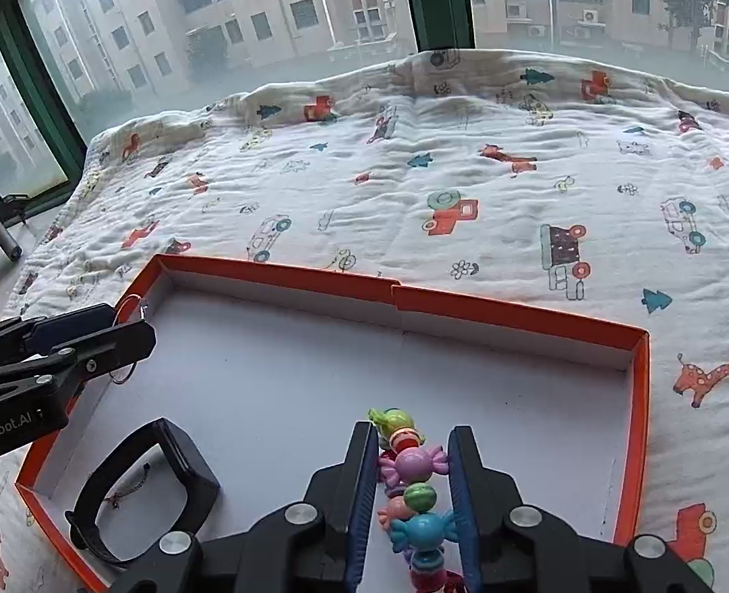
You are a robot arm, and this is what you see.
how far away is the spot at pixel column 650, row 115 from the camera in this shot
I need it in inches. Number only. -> 11.2
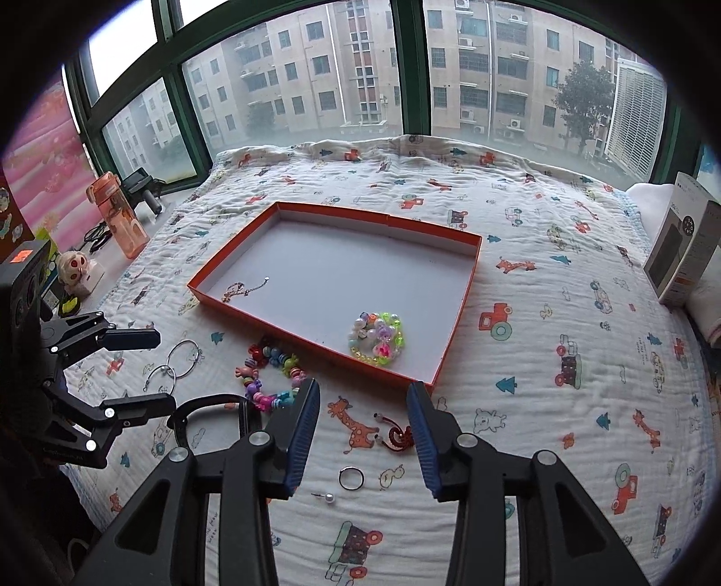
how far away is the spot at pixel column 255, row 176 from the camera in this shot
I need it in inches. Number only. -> 21.2
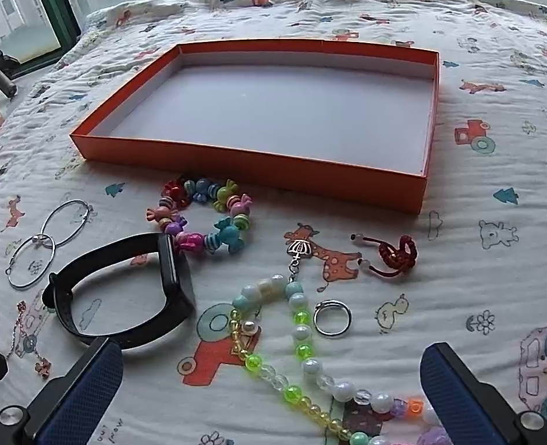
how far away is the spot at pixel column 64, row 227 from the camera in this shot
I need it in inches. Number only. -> 9.8
